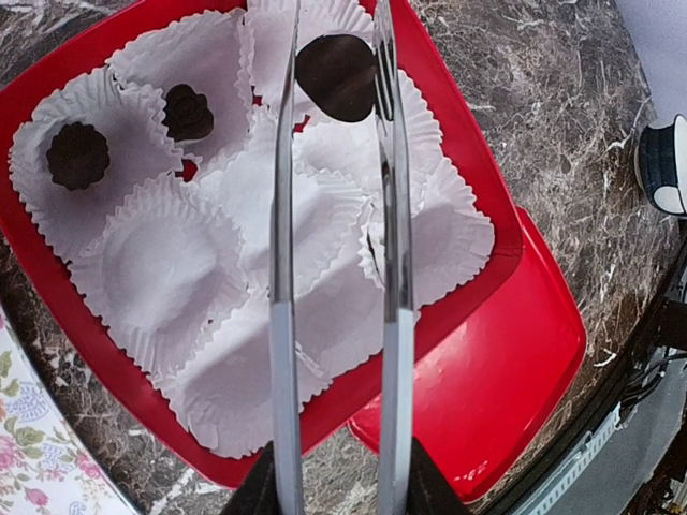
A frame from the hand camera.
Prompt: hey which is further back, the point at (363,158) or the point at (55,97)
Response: I'd go with the point at (363,158).

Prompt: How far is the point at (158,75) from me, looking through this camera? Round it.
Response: It's about 14 cm away.

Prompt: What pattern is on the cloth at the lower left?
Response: A floral pattern

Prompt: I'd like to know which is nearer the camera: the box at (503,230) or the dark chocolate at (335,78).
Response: Looks like the dark chocolate.

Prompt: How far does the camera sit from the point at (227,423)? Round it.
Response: The point at (227,423) sits about 16 cm away.

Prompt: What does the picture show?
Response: Metal tongs reach over a red container holding white paper cups and a few dark brown chocolate-like pieces, on a dark marbled surface.

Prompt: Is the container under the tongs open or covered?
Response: It is open.

